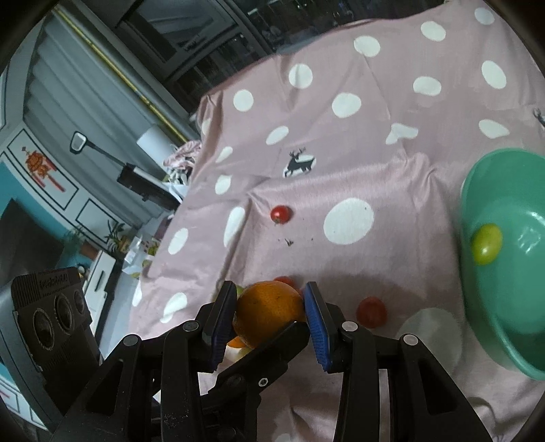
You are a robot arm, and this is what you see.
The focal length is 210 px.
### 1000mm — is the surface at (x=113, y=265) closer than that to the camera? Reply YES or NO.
NO

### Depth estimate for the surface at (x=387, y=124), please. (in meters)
The depth is 0.303m.

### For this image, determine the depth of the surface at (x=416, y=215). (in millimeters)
The depth is 198mm.

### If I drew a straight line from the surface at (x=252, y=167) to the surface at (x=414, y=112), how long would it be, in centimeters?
Somewhere around 37.1cm.

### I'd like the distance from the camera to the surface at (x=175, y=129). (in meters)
Estimated at 1.052m.

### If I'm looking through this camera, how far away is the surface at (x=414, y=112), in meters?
0.273m, roughly.

